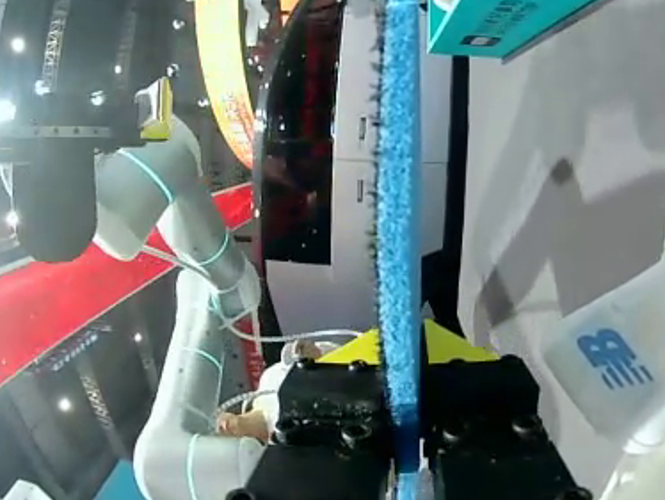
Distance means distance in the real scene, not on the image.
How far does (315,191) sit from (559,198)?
94.25 inches

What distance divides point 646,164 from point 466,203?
2.145 feet

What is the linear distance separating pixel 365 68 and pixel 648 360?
8.553 ft

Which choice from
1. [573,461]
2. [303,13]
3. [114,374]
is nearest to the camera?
[573,461]

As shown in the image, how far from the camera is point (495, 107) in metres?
0.62

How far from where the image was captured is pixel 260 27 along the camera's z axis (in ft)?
20.25

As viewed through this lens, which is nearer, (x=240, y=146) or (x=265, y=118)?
(x=265, y=118)

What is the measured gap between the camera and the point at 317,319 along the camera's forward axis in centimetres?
295.0

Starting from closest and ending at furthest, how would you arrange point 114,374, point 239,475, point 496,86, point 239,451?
point 239,475
point 239,451
point 496,86
point 114,374

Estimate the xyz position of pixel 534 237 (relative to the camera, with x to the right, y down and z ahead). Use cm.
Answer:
(27.9, -1.1, 47.3)

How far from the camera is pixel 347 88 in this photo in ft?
7.96

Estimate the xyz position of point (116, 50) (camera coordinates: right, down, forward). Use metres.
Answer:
(-3.690, -2.914, 4.754)

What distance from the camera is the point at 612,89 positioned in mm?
254

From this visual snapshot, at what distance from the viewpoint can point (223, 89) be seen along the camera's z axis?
20.200 feet

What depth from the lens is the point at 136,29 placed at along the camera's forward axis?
16.376 feet

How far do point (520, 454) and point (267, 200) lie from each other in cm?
283.5

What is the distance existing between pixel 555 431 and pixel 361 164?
7.657 feet

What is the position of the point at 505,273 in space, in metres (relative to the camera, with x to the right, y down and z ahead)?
(0.292, 0.046, 0.597)

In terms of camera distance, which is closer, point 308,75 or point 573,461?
point 573,461

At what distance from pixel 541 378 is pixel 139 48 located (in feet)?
22.75

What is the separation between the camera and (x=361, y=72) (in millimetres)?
2369

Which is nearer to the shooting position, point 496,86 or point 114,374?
point 496,86

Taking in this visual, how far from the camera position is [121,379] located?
18.536 ft
